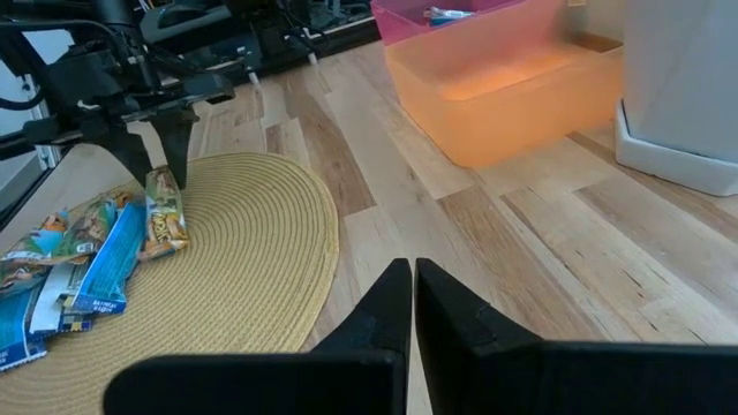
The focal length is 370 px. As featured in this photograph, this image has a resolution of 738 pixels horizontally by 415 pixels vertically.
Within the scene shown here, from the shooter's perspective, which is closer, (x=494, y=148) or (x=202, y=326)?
(x=202, y=326)

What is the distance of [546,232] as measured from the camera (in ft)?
0.816

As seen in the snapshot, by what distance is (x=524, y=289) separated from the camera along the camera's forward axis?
0.219 metres

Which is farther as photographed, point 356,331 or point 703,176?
point 703,176

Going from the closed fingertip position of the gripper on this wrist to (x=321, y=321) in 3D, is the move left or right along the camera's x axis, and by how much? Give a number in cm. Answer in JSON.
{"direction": "left", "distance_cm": 4.9}

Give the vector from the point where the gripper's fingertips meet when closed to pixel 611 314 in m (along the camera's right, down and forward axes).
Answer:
(0.107, 0.035, 0.087)

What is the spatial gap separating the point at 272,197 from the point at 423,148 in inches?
5.84

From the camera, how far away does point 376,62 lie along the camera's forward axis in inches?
22.71

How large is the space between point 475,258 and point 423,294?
0.167 m

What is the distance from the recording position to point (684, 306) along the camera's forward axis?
0.191 metres

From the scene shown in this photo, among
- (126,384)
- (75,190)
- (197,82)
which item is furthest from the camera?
(75,190)

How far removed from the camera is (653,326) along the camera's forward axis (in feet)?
0.613

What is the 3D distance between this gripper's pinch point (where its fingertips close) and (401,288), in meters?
0.026

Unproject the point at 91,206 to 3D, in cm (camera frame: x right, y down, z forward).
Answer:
(-26.5, -0.4, 34.1)

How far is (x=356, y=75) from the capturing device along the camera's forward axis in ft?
1.823

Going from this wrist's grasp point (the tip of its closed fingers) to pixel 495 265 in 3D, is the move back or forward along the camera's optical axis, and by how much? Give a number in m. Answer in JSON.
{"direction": "forward", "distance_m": 0.128}

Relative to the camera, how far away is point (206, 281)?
0.926 ft

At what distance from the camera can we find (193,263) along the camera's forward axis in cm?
30.3

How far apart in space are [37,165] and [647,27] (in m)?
0.736

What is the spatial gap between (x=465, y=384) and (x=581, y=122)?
1.053ft

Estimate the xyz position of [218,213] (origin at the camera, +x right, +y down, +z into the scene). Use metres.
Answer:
(-0.153, 0.002, 0.351)

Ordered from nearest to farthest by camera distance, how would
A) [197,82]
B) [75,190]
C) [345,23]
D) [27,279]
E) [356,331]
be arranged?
[356,331] → [27,279] → [197,82] → [75,190] → [345,23]

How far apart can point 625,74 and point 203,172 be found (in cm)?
40.7

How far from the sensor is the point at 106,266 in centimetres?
28.9

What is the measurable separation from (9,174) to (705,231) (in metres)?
0.762

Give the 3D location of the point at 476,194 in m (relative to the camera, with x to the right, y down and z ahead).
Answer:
(0.071, -0.013, 0.293)

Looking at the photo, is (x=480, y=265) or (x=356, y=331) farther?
(x=480, y=265)
